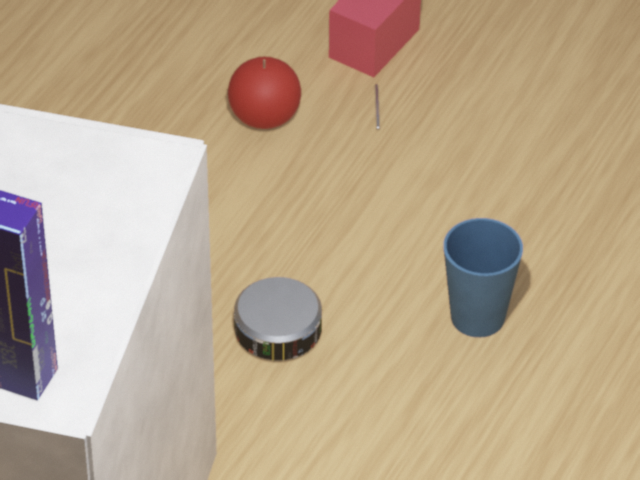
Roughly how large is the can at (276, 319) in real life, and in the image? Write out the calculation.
Actual size ≈ 8.3 cm
Edge pixels: (234, 319), (321, 319)
Size in the image = 321 - 234 = 87 px
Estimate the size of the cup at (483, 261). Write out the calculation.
Actual size ≈ 11.7 cm
Edge pixels: (483, 218), (483, 337)
Size in the image = 337 - 218 = 119 px
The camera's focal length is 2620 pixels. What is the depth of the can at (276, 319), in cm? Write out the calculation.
Distance from the camera = focal length × actual size / size in the image = 2620 × 8.3 / 87 = 250.0 cm
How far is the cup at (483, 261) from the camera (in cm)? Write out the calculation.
Distance from the camera = focal length × actual size / size in the image = 2620 × 11.7 / 119 = 257.6 cm
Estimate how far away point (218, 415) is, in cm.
246.5
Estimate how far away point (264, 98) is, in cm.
268.4
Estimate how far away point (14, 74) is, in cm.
279.0
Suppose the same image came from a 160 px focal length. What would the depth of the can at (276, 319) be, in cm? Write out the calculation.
Distance from the camera = focal length × actual size / size in the image = 160 × 8.3 / 87 = 15.3 cm
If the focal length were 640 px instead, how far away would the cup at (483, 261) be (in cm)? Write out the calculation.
Distance from the camera = focal length × actual size / size in the image = 640 × 11.7 / 119 = 62.9 cm
